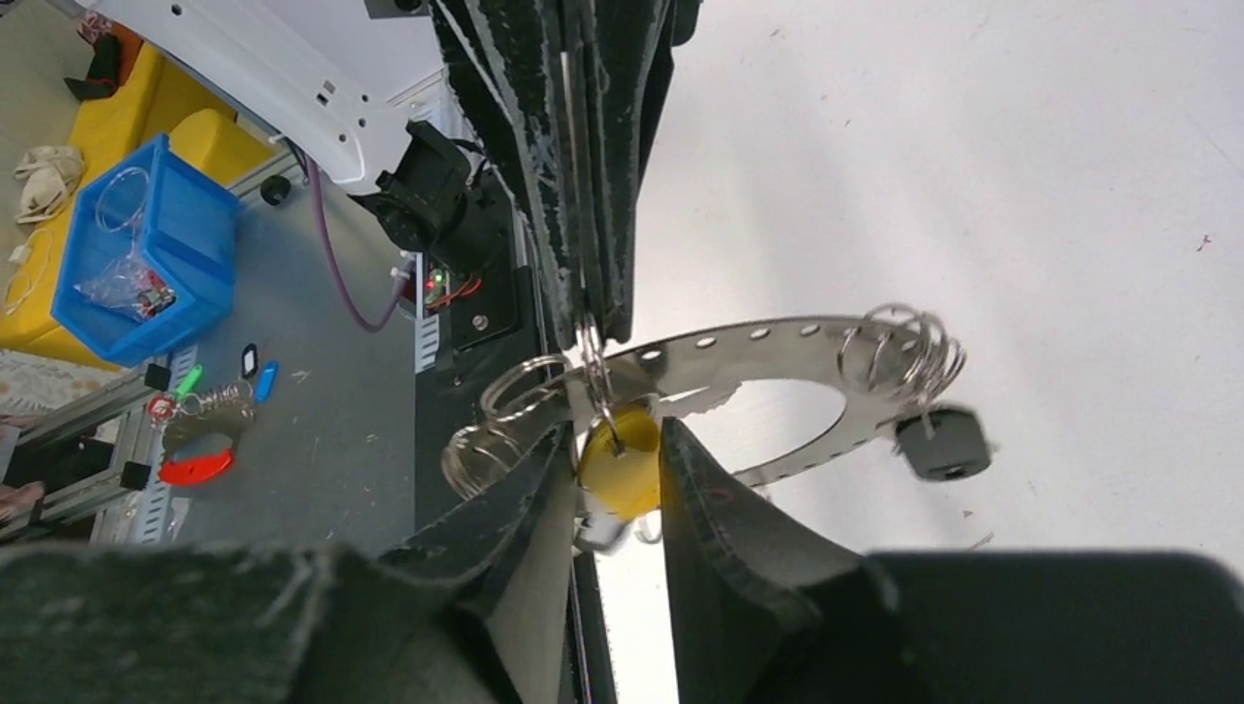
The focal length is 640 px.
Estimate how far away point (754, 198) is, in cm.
50.4
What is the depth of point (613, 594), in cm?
42.5
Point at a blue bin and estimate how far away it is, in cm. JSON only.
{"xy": [188, 231], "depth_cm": 75.2}
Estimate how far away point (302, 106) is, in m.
0.438
